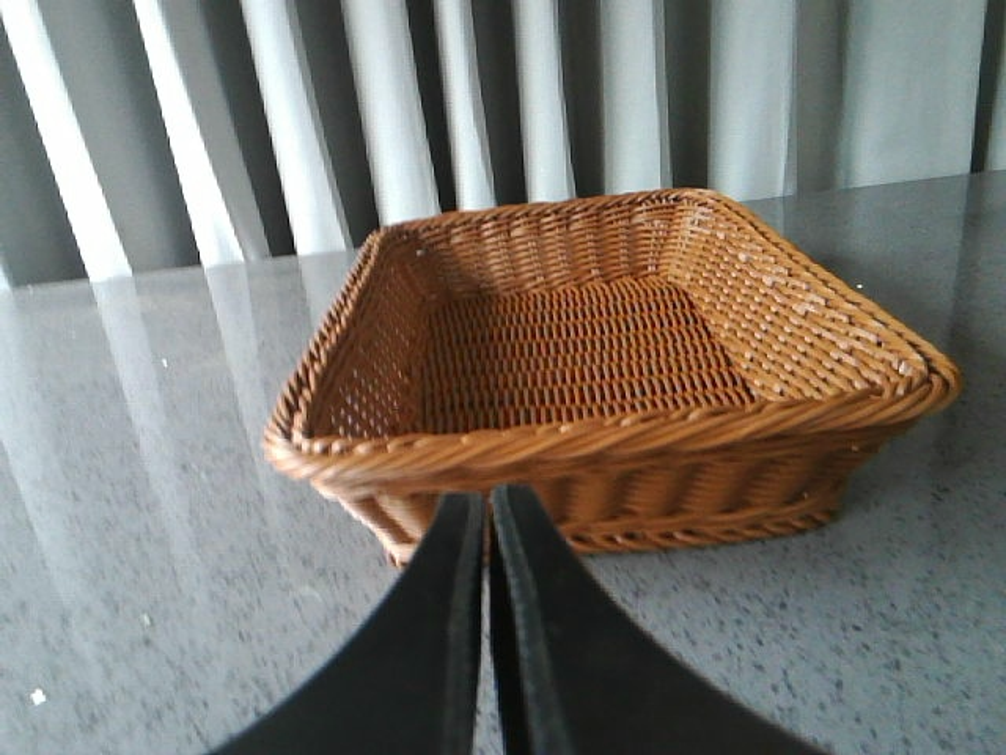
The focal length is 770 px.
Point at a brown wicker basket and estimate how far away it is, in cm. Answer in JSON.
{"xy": [598, 449], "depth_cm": 24.6}
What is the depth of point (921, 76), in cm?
73.0
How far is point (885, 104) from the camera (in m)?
0.746
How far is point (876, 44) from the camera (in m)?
0.725
